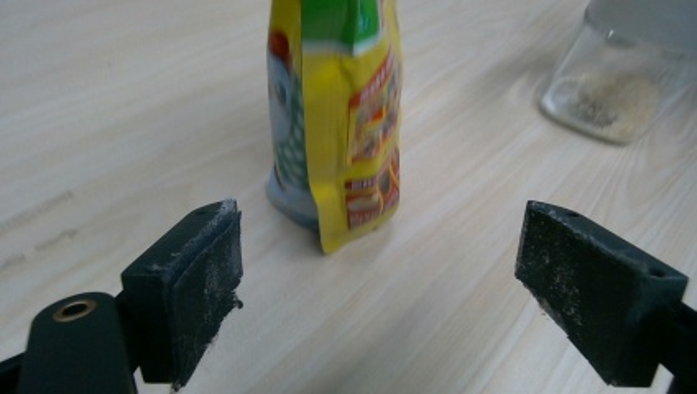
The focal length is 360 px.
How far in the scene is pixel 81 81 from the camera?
0.254 metres

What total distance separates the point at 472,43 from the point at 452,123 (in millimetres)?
120

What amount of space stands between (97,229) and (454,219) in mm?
190

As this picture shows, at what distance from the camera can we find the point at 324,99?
4.59 inches

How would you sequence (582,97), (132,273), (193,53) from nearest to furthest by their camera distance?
(132,273), (582,97), (193,53)

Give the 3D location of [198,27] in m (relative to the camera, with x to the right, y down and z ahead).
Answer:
(-0.132, -0.149, 0.311)

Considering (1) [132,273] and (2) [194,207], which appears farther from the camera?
(2) [194,207]

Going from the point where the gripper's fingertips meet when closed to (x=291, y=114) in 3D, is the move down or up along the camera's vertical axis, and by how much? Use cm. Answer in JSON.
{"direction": "up", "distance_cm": 3.7}

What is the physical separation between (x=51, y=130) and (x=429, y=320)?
0.827ft

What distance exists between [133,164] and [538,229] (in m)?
0.213

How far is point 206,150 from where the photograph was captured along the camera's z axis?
0.220 m

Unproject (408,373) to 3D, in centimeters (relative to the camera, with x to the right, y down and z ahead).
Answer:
(2.5, 7.5, 15.1)

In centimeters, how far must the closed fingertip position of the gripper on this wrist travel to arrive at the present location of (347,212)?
5.0

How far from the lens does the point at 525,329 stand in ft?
0.544

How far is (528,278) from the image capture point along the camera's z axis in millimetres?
95

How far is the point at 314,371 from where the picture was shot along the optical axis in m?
0.149

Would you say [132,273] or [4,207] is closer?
[132,273]

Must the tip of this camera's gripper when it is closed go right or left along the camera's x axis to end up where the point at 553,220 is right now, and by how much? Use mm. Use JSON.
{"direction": "right", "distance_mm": 39}

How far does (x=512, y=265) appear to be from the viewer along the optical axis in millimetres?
186

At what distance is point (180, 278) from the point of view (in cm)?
6.6

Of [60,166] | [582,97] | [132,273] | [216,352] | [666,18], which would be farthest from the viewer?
[582,97]

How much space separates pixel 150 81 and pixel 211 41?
0.219 ft

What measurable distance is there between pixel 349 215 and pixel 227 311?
0.274 feet

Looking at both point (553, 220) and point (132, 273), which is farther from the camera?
point (553, 220)

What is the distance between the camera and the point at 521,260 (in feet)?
0.322

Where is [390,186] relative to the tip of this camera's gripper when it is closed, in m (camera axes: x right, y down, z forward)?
(0.010, -0.013, 0.059)

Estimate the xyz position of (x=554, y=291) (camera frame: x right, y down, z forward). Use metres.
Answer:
(0.050, 0.023, 0.085)
